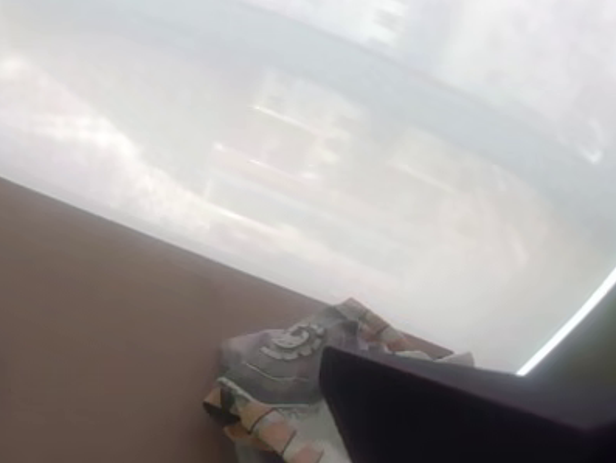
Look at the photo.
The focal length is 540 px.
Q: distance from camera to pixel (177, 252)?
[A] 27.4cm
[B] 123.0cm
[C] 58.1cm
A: C
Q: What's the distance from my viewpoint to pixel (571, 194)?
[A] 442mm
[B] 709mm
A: B
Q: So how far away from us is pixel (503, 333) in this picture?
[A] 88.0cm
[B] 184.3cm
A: A
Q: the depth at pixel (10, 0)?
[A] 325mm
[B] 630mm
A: B
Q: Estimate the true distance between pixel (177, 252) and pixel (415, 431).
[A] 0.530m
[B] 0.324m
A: A
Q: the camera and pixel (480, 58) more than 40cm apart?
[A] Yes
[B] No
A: A
